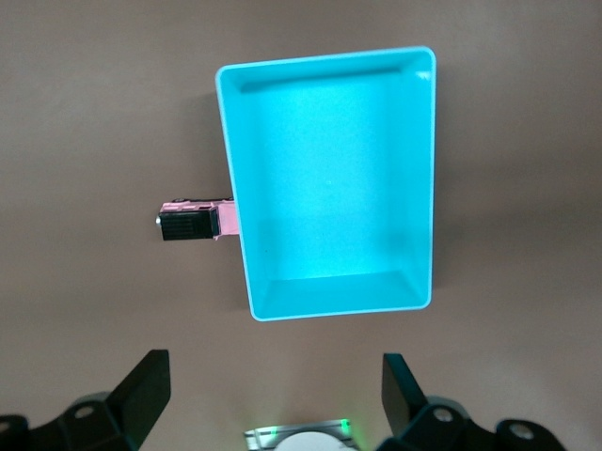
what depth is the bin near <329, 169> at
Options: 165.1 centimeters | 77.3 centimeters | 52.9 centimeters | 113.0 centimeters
52.9 centimeters

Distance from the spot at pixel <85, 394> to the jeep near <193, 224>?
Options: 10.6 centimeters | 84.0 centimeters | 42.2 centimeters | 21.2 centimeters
42.2 centimeters

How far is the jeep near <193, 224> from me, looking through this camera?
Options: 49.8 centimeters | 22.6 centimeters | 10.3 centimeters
49.8 centimeters

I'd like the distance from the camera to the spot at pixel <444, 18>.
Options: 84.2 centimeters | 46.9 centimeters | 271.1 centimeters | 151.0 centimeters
46.9 centimeters

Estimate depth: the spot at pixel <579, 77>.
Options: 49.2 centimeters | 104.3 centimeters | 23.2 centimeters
49.2 centimeters

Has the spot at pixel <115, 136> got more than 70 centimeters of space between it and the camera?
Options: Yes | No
No

